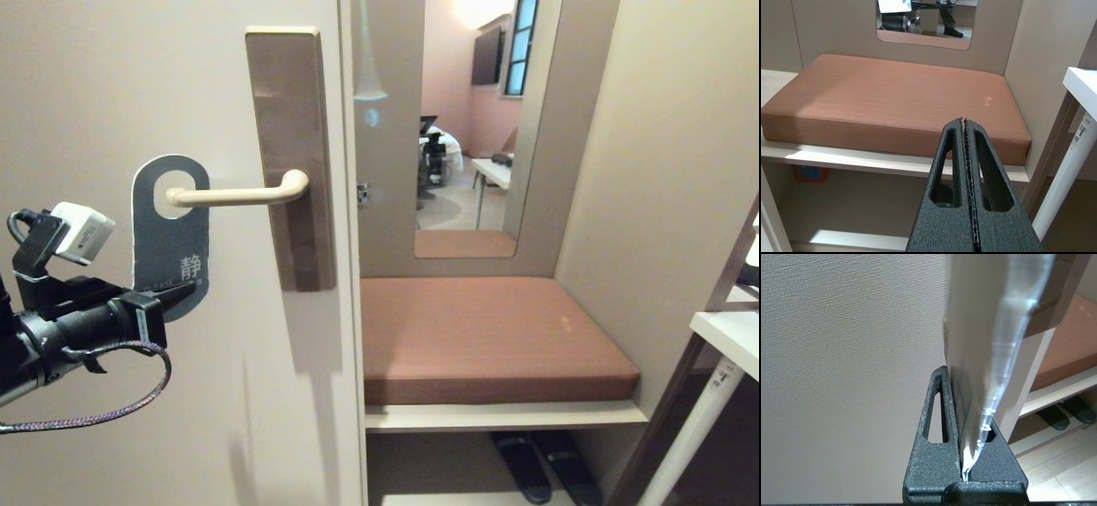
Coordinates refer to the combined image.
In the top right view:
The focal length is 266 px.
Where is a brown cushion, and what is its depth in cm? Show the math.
Pixel: (894, 99)
Opposite edges: (774, 94), (1022, 120)
Size in pixels = √((1022 − 774)² + (120 − 94)²) = 249 px
Actual size ≈ 66.8 cm
Distance = focal length × actual size / size in pixels = 266 × 66.8 / 249 = 71.4 cm
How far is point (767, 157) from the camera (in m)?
0.646
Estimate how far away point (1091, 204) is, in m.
1.205
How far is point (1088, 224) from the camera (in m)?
1.118
